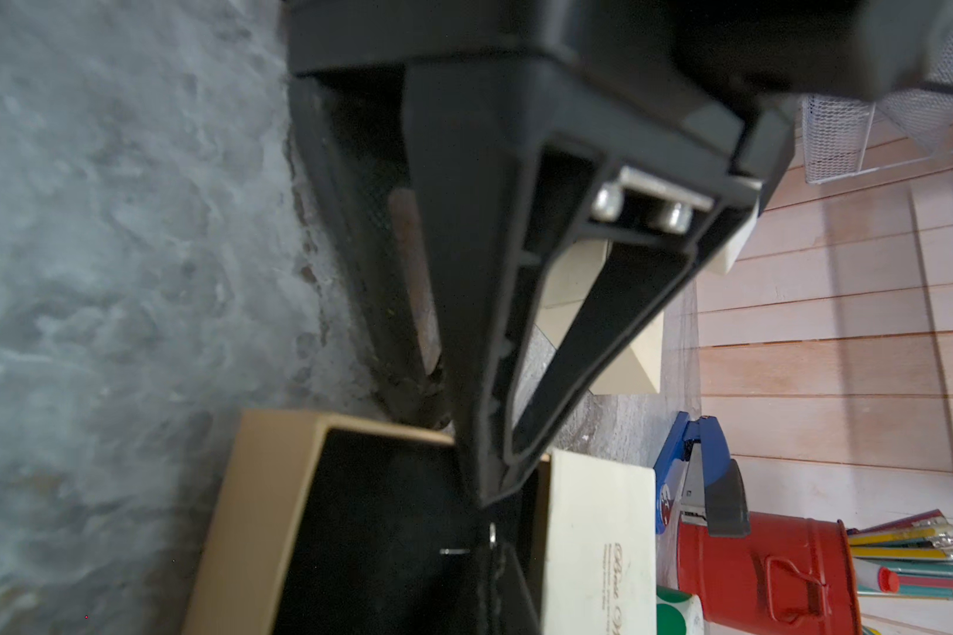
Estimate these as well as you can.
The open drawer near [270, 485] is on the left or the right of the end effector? Left
